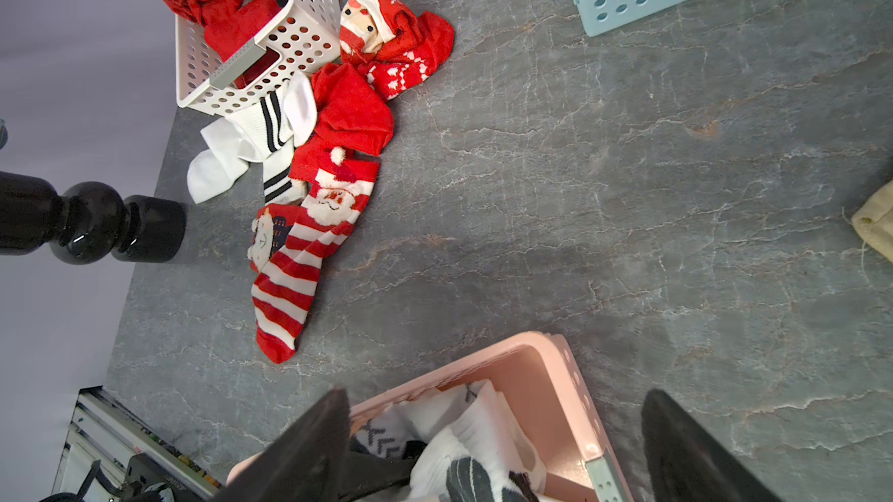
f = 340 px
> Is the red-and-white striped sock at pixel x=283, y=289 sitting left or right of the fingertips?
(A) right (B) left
B
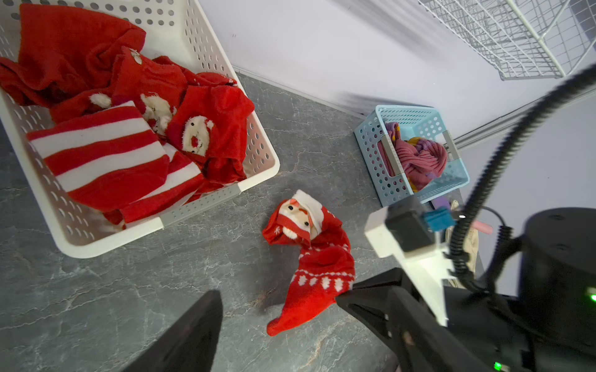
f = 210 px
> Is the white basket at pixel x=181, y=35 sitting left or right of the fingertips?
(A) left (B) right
A
